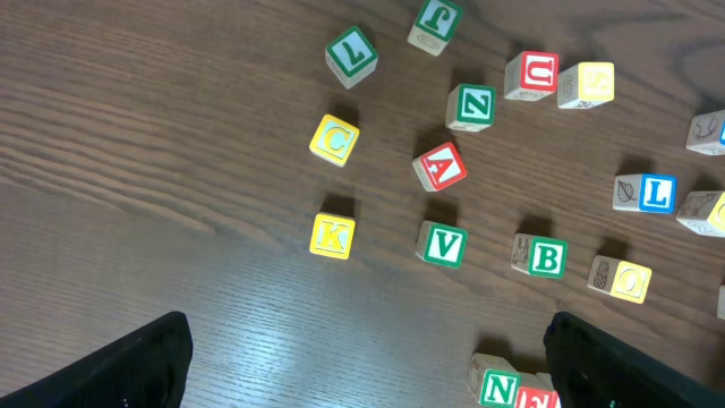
Prompt: Suppose you trimmed away the left half of the picture. Would most of the red-lettered cube at <532, 68> remain?
Response: yes

Prompt: If the yellow block at <335, 135> were shoved sideways into the red-lettered cube at <532, 68>, which side of the yellow block at <335, 135> would take the hit, left or right, as the camera sees it?
Response: right

Prompt: If this photo were flipped top to bottom, would the small wooden cube at <587, 78> appear to the right or left of the yellow block at <335, 135>?
Response: right

